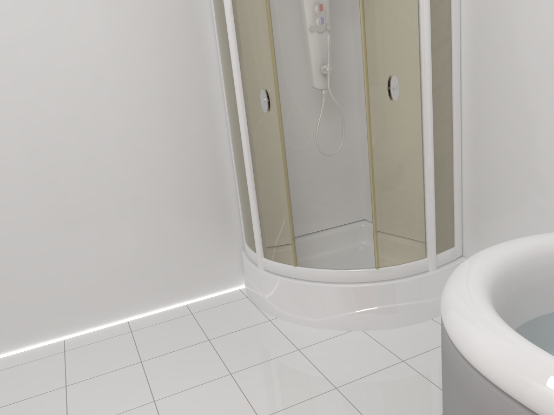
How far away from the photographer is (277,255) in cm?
244

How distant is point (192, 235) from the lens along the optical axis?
275 centimetres

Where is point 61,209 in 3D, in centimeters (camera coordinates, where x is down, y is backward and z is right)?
(1, -243, -109)

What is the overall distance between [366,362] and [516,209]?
0.93 meters

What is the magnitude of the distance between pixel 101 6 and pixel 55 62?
13.9 inches

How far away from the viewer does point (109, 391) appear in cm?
207

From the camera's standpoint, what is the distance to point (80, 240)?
2.50 meters

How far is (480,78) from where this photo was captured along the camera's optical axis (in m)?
2.12

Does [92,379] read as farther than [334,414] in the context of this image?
Yes

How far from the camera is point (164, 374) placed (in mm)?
2142

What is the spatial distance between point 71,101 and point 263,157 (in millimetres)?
982

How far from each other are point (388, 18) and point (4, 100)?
5.82ft

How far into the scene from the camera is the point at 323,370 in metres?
2.04

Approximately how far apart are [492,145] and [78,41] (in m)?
1.99

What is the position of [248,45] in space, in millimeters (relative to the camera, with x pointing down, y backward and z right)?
(-744, -2196, -130)

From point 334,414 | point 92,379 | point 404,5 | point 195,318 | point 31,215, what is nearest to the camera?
point 334,414

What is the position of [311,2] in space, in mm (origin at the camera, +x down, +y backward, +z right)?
(-1084, -2540, 182)

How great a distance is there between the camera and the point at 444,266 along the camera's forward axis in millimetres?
2359

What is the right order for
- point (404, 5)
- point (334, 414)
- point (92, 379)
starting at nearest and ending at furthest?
point (334, 414), point (404, 5), point (92, 379)

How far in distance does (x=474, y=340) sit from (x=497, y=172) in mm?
1310

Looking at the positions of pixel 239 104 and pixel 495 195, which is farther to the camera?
pixel 239 104

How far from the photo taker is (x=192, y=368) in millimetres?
2161
